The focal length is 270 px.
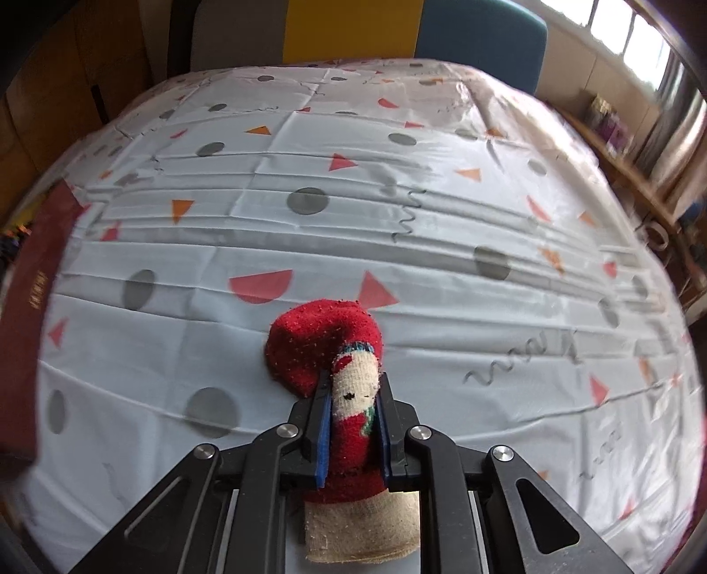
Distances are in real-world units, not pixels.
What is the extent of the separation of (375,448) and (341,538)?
4.3cm

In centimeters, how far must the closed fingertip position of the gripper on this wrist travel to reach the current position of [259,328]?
5.6

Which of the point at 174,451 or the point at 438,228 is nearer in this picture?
the point at 174,451

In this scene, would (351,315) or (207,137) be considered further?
(207,137)

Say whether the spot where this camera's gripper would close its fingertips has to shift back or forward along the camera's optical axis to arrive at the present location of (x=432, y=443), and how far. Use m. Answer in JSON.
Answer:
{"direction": "back", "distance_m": 0.056}

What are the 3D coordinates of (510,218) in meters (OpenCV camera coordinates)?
(0.138, -0.078, 0.197)

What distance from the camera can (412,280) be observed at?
0.521 feet

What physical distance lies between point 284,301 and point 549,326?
174 mm

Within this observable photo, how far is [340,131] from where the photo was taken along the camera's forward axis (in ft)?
0.787

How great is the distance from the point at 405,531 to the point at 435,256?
15.5 cm

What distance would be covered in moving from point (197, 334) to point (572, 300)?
0.263 meters

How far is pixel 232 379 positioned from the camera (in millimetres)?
123

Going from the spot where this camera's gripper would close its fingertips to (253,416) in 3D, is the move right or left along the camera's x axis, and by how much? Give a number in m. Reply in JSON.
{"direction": "left", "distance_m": 0.048}

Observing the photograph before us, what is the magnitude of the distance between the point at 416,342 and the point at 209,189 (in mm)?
194

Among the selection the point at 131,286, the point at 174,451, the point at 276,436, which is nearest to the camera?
the point at 276,436

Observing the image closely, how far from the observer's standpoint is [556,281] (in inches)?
6.70

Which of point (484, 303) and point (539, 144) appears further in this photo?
point (539, 144)

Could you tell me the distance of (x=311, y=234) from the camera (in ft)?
0.552

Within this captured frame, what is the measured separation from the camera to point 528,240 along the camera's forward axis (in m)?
0.187

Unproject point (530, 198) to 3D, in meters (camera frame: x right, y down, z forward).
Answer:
(0.181, -0.112, 0.215)

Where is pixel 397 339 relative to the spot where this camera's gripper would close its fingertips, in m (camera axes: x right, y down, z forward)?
(0.023, -0.020, 0.012)

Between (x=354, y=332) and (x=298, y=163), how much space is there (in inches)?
6.67

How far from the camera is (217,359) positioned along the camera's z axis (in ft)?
0.416

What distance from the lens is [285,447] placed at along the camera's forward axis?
7.1 cm

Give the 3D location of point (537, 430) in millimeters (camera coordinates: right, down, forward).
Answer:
(109, 72, 120)

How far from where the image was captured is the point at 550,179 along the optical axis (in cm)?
23.6

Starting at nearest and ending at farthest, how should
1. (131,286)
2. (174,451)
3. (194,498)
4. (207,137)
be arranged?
(194,498), (174,451), (131,286), (207,137)
